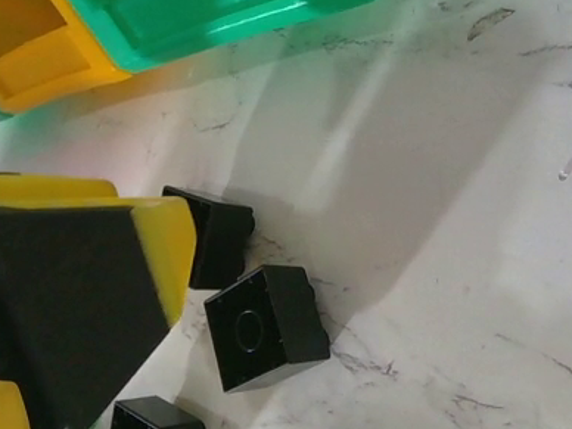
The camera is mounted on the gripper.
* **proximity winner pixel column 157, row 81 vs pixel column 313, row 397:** pixel column 313, row 397
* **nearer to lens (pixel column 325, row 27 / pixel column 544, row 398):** pixel column 544, row 398
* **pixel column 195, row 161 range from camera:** 25.0 cm
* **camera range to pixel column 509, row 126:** 15.5 cm
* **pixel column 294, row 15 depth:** 17.7 cm
